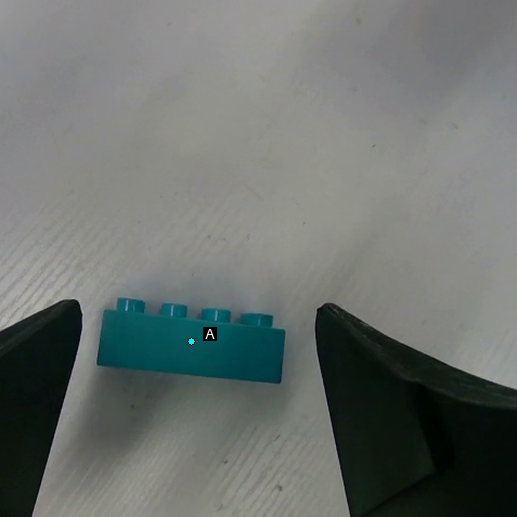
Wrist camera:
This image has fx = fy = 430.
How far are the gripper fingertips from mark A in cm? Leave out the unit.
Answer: 1.3
